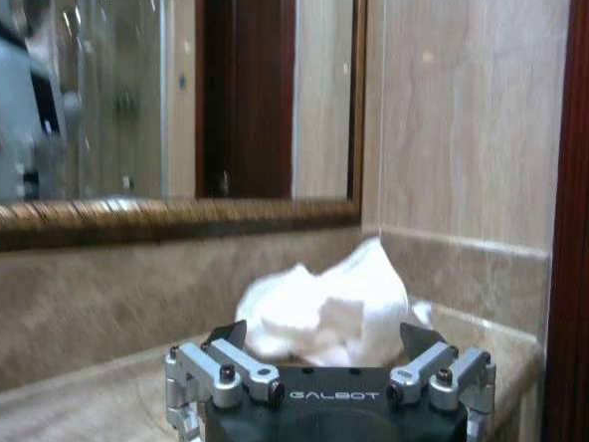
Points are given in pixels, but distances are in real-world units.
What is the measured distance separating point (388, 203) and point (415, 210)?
0.074m

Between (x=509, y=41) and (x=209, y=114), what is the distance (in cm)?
123.7

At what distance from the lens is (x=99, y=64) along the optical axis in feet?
4.066

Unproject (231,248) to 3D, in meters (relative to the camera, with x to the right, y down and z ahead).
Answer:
(-0.106, 0.035, 0.548)

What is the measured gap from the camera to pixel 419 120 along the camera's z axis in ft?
2.383

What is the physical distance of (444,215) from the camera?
2.244 feet

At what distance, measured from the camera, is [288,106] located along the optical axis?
1.067 meters

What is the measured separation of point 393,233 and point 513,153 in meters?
0.278

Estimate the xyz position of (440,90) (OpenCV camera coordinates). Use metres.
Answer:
(0.319, -0.214, 0.691)

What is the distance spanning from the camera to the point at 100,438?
311mm

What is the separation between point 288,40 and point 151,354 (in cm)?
86.7

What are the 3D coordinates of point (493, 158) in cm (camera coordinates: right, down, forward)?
(38.8, -9.1, 60.9)

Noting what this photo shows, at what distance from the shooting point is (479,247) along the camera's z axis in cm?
61.9

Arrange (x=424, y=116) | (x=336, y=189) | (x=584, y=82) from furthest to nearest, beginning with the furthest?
(x=336, y=189) → (x=424, y=116) → (x=584, y=82)

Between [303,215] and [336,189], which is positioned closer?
[303,215]

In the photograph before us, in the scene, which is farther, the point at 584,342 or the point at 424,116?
the point at 424,116

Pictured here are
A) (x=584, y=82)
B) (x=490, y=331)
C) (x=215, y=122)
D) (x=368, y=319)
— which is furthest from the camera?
(x=215, y=122)

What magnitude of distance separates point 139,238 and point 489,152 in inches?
24.79

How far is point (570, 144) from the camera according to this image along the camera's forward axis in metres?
0.503

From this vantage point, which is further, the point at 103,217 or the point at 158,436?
the point at 103,217

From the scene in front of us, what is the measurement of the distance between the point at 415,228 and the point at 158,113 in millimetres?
1588

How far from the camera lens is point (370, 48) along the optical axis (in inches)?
30.56

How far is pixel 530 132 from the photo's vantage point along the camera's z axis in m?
0.563
